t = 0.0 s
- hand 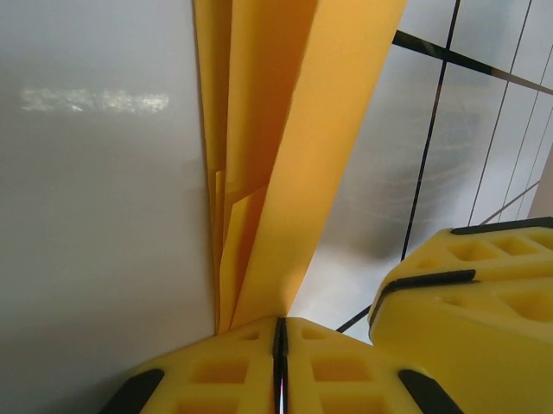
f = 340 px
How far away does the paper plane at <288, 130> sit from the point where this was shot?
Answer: about 6 centimetres
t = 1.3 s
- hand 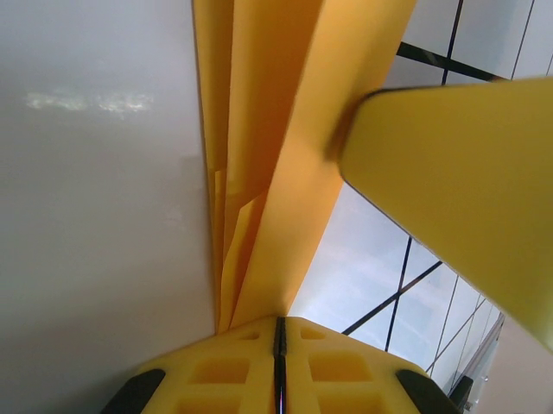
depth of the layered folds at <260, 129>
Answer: about 7 centimetres
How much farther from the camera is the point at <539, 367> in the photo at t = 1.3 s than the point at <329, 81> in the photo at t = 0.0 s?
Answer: 48 centimetres
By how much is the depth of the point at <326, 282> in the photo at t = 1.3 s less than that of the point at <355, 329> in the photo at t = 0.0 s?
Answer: 3 centimetres
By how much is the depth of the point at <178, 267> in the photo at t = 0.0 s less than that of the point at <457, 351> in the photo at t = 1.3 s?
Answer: 26 centimetres
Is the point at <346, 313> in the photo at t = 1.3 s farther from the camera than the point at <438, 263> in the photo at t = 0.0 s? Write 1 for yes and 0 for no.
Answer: 1
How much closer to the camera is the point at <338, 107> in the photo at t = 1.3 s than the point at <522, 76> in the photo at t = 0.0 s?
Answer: 15 centimetres
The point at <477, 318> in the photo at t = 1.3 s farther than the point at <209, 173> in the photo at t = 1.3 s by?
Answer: about 29 centimetres
